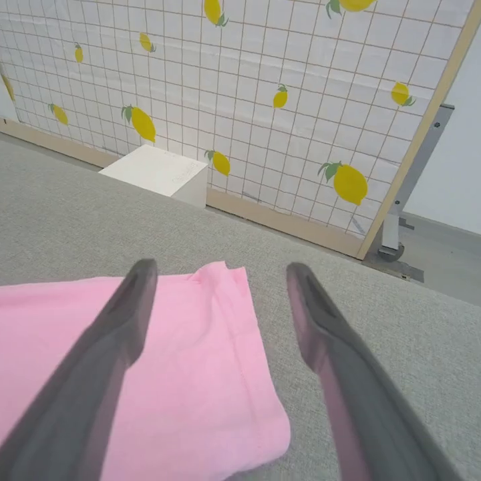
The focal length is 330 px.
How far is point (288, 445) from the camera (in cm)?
20.1
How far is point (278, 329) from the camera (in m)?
0.267
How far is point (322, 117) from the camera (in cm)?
72.1
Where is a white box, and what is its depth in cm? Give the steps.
Location: (157, 176)
Edges: (121, 157), (207, 186)
Size in pixels = sqrt((207 - 121)^2 + (186 - 157)^2) = 91 px
True size ≈ 25.1 cm
Distance = focal length * true size / size in pixels = 330 * 25.1 / 91 = 91.0 cm
